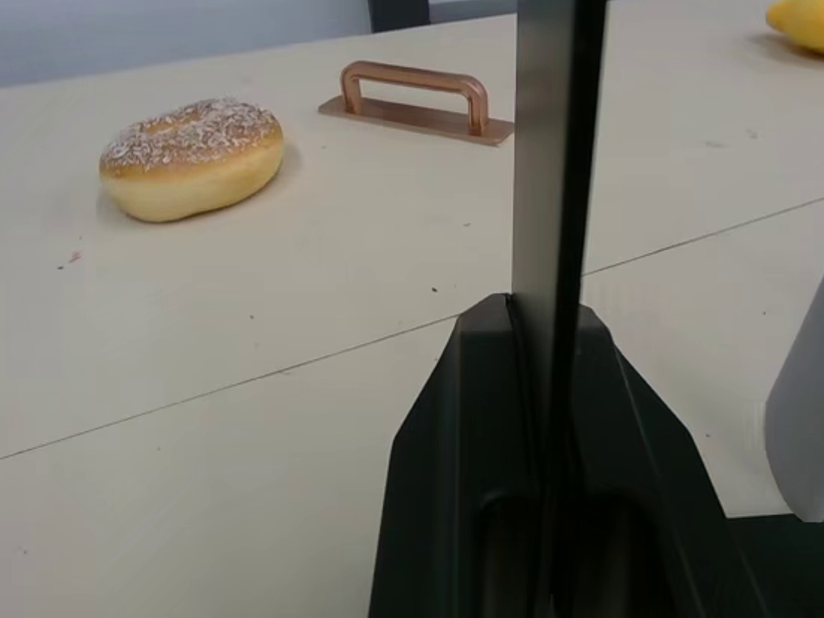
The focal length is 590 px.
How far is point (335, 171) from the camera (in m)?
0.331
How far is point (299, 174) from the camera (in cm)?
33.1
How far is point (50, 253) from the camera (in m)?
0.276
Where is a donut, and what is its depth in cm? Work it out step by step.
Location: (201, 157)
Edge pixels: (105, 189), (281, 131)
Size in pixels = √((281 - 105)² + (189 - 131)²) = 185 px
Real size ≈ 8.9 cm
Depth = focal length × real size / size in pixels = 590 × 8.9 / 185 = 28.4 cm
